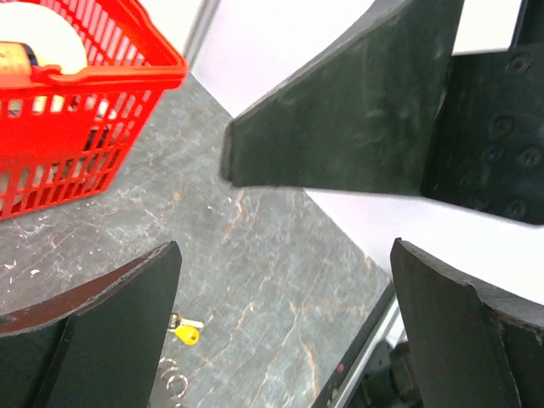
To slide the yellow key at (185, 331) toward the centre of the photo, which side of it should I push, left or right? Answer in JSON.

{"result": "left"}

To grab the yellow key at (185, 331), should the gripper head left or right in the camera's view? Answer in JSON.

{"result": "left"}

